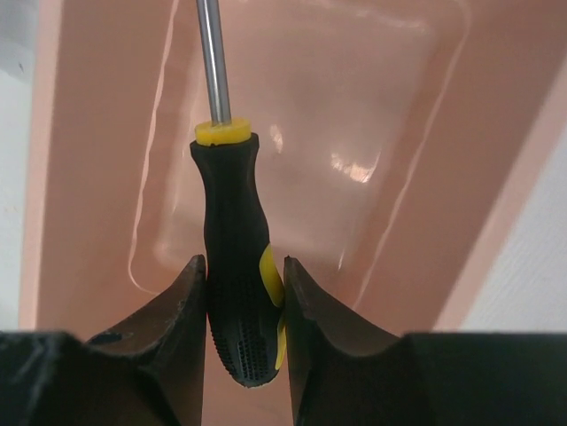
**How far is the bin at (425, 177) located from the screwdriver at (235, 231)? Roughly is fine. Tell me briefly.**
~7 in

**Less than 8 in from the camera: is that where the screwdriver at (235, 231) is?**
Yes

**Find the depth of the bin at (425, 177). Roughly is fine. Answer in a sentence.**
That's 10 in.

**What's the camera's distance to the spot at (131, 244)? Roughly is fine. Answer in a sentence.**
The depth is 12 in.

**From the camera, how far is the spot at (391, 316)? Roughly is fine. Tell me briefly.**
9 in from the camera.

